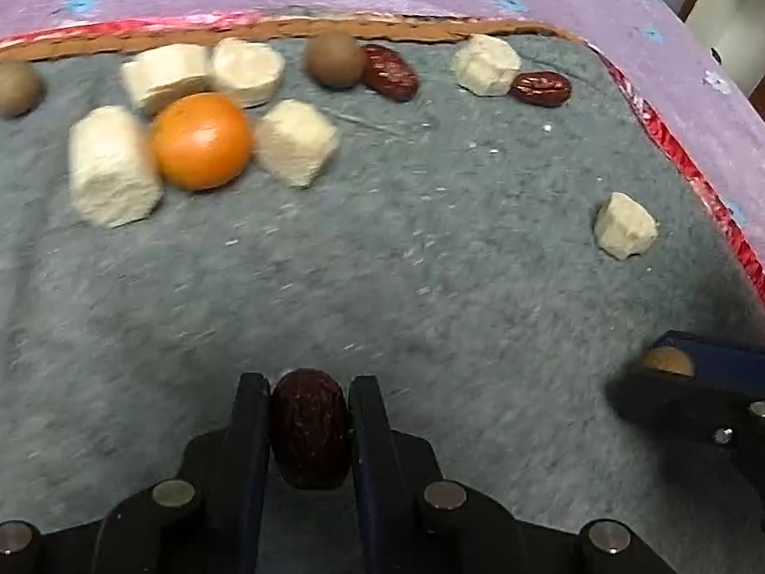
In this wrist-camera shot, is the dark red date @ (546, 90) to the right or the left of the small brown round fruit @ (337, 58)?
Right.

Suppose the fingers open to 6 centimetres. Is the small brown round fruit @ (337, 58) too wide to slip between them? Return a boolean.
False

